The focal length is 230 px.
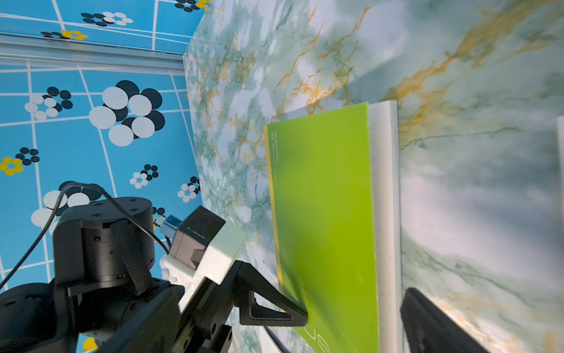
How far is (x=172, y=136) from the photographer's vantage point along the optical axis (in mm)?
591

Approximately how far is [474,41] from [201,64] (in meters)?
0.411

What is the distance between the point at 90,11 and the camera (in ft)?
1.237

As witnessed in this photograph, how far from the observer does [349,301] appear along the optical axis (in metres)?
0.173

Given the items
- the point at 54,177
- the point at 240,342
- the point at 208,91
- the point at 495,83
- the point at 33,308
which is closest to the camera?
the point at 495,83

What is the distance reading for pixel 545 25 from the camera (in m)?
0.083

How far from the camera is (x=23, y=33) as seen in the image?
16.23 inches

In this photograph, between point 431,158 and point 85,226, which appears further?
point 85,226

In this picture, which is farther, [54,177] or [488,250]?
[54,177]

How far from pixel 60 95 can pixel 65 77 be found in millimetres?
36

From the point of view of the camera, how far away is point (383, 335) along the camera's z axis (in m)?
0.157

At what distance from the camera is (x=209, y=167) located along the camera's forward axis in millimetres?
434

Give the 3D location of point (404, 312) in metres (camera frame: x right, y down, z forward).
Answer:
(0.047, 0.049, 0.091)

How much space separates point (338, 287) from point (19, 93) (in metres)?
0.646

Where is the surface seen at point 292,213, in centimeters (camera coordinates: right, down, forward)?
(1.0, 3.3, 22.2)

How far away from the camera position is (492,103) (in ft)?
0.321

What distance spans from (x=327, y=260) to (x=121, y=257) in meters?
0.183

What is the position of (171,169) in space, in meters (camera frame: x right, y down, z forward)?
(-0.283, -0.018, 0.595)

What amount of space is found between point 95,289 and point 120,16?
0.423 m

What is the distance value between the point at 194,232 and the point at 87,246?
4.45 inches

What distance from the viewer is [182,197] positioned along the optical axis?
1.984 feet

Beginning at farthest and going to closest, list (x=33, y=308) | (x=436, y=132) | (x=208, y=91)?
(x=208, y=91), (x=33, y=308), (x=436, y=132)

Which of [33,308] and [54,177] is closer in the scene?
[33,308]
